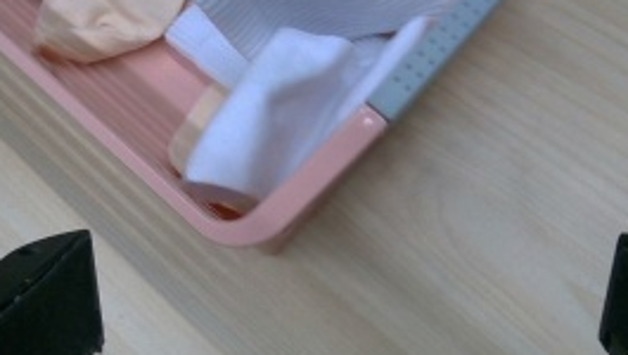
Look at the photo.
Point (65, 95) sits 7 in from the camera.
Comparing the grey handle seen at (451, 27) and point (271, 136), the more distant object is point (271, 136).
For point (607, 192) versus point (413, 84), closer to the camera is point (413, 84).
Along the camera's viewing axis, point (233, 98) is 8 in out.
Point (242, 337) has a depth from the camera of 9 in.
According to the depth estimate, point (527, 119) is 10 in from the camera.
